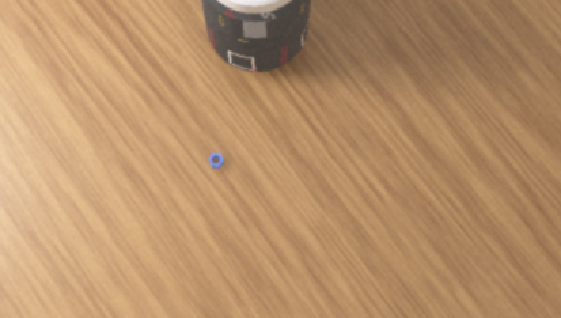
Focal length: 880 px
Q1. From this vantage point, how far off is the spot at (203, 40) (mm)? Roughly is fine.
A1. About 683 mm.

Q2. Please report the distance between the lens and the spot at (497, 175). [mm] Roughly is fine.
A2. It's about 656 mm away.

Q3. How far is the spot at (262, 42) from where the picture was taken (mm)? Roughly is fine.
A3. Approximately 616 mm.

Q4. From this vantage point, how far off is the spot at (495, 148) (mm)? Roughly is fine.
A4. It's roughly 661 mm from the lens.

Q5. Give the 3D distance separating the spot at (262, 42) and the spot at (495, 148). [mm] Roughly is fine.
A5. It comes to 192 mm.

